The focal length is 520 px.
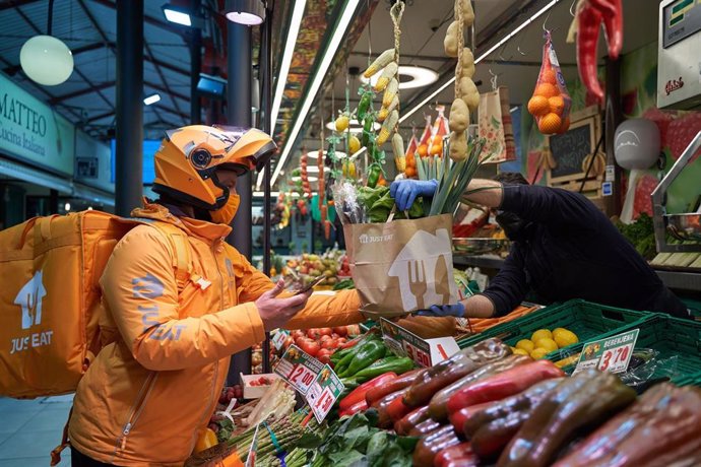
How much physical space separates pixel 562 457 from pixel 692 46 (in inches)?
131

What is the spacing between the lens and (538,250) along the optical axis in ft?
8.99

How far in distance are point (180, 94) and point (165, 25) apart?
724 centimetres

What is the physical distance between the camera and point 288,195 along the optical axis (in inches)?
527

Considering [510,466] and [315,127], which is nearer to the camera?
[510,466]

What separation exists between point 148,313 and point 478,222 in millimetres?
4314

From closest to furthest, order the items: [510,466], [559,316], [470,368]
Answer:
[510,466] → [470,368] → [559,316]

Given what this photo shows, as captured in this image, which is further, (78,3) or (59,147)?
(59,147)

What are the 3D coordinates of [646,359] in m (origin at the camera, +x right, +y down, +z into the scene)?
(1.08, 0.46, 1.89)

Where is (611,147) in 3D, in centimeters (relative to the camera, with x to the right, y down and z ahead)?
(364, -120, 725)

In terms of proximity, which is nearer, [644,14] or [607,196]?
[644,14]

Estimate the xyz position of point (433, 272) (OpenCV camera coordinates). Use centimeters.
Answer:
(29, 14, 182)

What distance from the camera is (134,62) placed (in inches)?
222

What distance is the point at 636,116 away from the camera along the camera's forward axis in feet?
24.2

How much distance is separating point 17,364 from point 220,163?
114cm

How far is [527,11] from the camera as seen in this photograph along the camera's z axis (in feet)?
14.0

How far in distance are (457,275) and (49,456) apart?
4.05 metres

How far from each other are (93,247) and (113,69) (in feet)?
52.1

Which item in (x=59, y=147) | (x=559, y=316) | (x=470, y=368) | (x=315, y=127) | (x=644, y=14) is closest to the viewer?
(x=470, y=368)

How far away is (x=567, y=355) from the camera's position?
1972 millimetres

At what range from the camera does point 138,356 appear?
1808 mm

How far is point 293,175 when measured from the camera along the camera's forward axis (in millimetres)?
10477

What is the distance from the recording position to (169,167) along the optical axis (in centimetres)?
209
